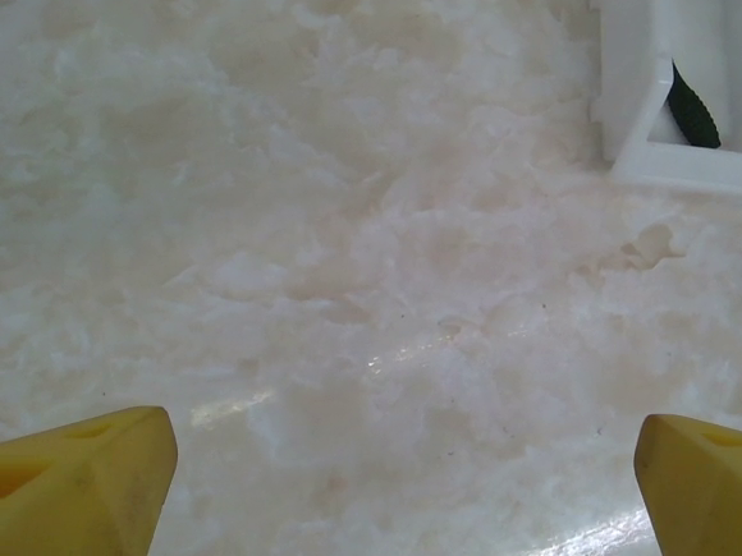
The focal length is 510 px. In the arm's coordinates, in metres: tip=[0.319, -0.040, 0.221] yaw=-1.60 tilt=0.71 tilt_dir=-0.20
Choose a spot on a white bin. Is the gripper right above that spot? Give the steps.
White bin: at (729, 9)
Where the gripper would land: (352, 395)
Offset right in the image: about 0.277 m
Offset up in the image: about 0.284 m
Image right, in the arm's axes = (cos(yaw), sin(yaw)) = (cos(-1.60), sin(-1.60)) = (-0.029, -1.000)
Image up, in the arm's axes = (-sin(yaw), cos(yaw)) = (1.000, -0.029)
Move = offset right * image right + offset up * image up = 0.277 * (-0.029, -1.000) + 0.284 * (1.000, -0.029) = (0.276, -0.285) m
Goal = tip + move = (0.319, -0.040) + (0.276, -0.285) = (0.595, -0.325) m
Distance to move = sqrt(0.276^2 + (-0.285)^2) = 0.397 m
Lined up (within 0.02 m)? 0.397 >= 0.02, so no
